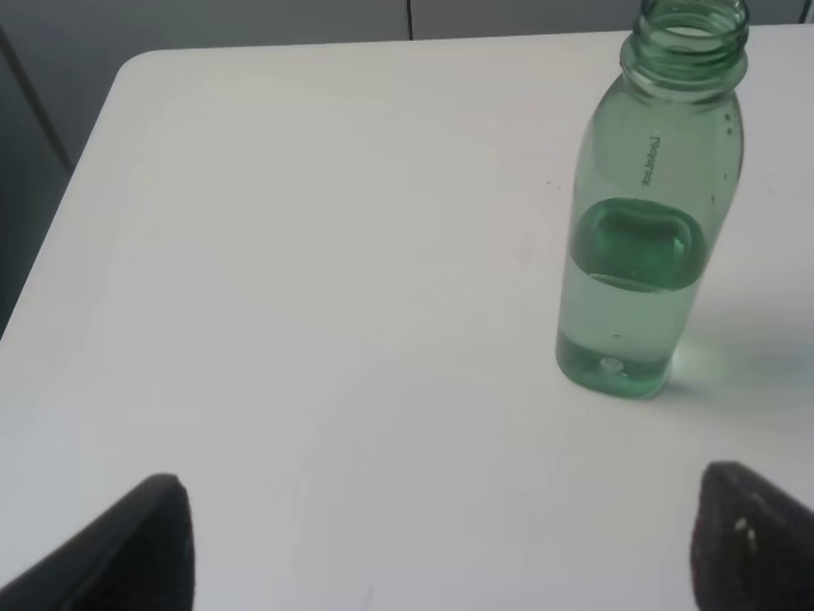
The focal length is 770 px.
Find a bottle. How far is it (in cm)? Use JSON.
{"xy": [642, 229], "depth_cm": 33.4}
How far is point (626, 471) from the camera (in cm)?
40.0
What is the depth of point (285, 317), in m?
0.479
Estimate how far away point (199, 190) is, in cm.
56.0
